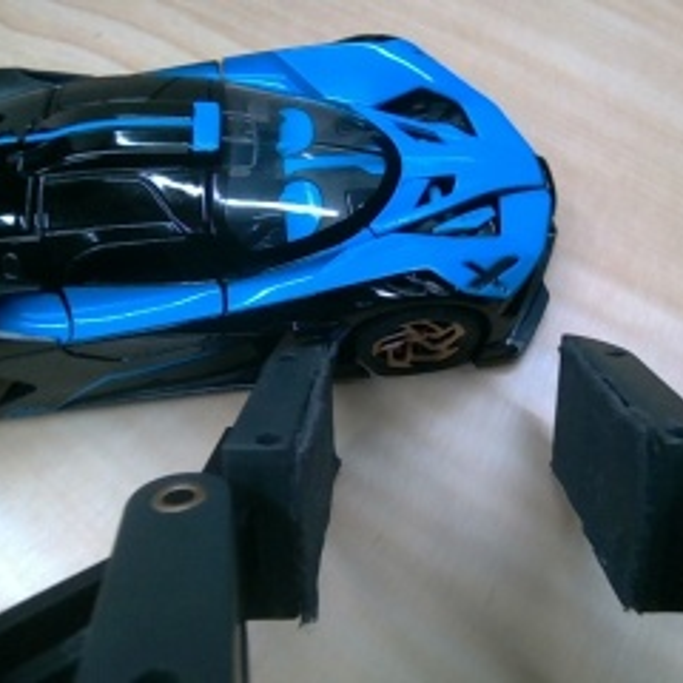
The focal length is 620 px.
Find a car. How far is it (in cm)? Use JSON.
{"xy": [75, 234], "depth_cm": 9.8}
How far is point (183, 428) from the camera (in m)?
0.113
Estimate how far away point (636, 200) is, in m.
0.141
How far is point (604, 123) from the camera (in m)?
0.153
